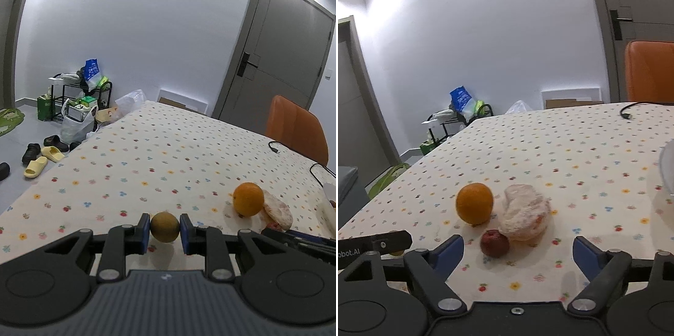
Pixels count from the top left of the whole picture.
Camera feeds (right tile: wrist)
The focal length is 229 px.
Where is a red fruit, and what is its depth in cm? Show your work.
Position in the image: (494, 243)
Endpoints: (482, 235), (506, 254)
Apparent span = √((506 − 482)² + (254 − 235)²) = 31 px
Real span ≈ 2.7 cm
Depth = focal length × real span / apparent span = 229 × 2.7 / 31 = 19.9 cm
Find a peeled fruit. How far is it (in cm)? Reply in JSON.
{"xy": [526, 212], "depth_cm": 20.6}
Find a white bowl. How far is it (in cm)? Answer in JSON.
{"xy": [673, 178], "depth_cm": 18.6}
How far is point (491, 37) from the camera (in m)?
1.573
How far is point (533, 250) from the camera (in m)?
0.194
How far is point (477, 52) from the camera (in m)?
1.688
